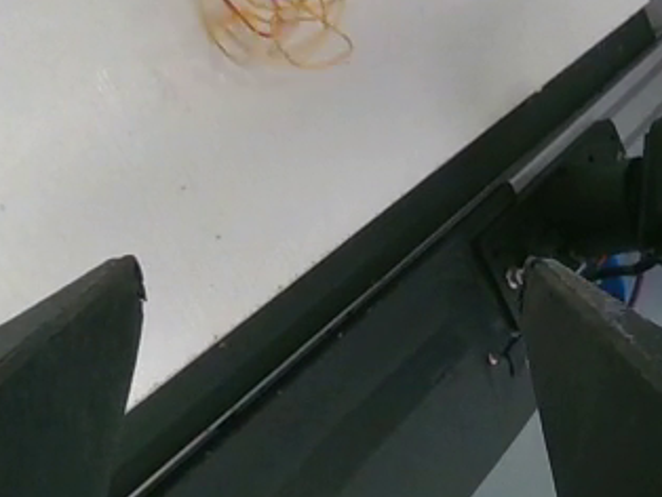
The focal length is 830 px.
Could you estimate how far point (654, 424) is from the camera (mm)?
92 mm
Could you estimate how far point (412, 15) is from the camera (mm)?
504 mm
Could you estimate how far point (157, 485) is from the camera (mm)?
365 mm
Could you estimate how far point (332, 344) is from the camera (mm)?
435 mm
